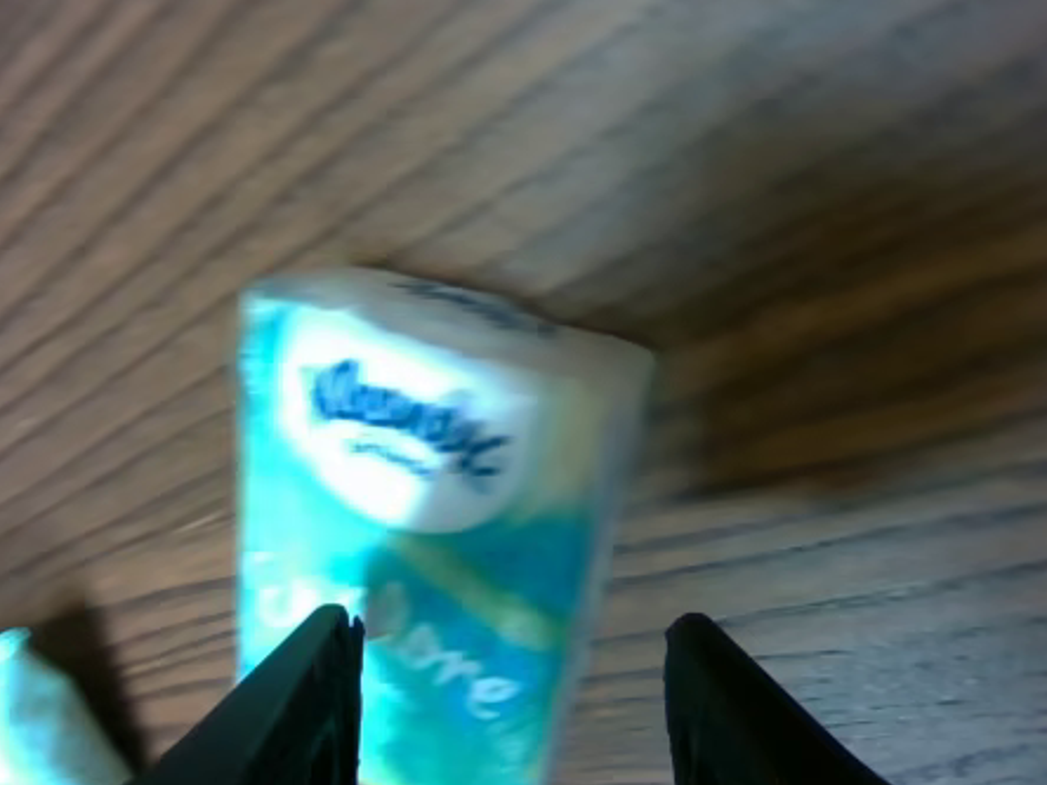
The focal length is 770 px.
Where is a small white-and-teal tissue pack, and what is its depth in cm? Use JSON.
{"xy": [439, 411], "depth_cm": 9.2}
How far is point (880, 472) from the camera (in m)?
0.10
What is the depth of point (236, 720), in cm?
6.4
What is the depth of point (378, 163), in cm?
11.7
